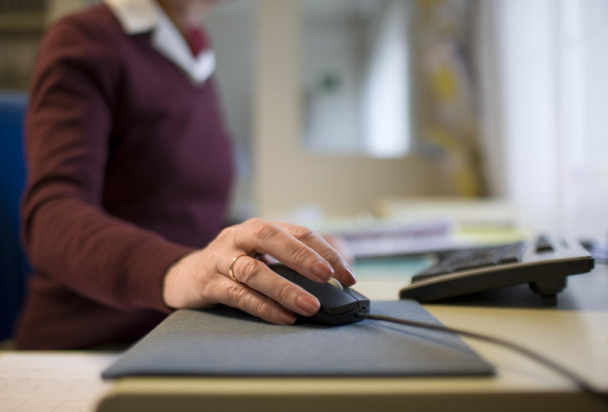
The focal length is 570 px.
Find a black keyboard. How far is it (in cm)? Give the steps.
Pixel: (502, 269)
Edge pixels: (402, 289), (591, 256)
Size in pixels = √((591 − 402)² + (289 − 256)²) = 192 px
Physical size ≈ 16.2 cm
Depth = focal length × physical size ÷ size in pixels = 570 × 16.2 ÷ 192 = 48.1 cm
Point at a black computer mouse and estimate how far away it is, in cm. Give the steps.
Pixel: (329, 299)
Edge pixels: (269, 266), (360, 319)
Size in pixels = √((360 − 269)² + (319 − 266)²) = 105 px
Physical size ≈ 7.9 cm
Depth = focal length × physical size ÷ size in pixels = 570 × 7.9 ÷ 105 = 42.9 cm
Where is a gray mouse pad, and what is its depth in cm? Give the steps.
Pixel: (297, 345)
Edge pixels: (105, 370), (471, 349)
Size in pixels = √((471 − 105)² + (370 − 349)²) = 367 px
Physical size ≈ 22.8 cm
Depth = focal length × physical size ÷ size in pixels = 570 × 22.8 ÷ 367 = 35.4 cm
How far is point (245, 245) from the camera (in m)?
0.467
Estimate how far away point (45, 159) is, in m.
0.654
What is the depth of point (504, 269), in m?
0.465
